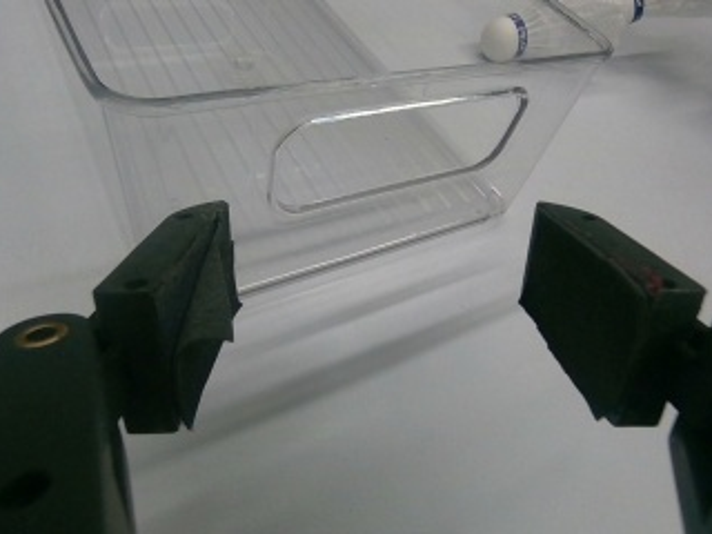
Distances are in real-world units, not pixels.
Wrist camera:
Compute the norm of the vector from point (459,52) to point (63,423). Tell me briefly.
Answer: Roughly 31.6 cm in a straight line.
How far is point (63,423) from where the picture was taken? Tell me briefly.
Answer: Depth: 5.7 cm.
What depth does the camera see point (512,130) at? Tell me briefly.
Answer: The depth is 16.4 cm.
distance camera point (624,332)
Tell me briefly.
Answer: That's 7.8 cm.
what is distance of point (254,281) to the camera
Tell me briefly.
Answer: Roughly 16.8 cm.
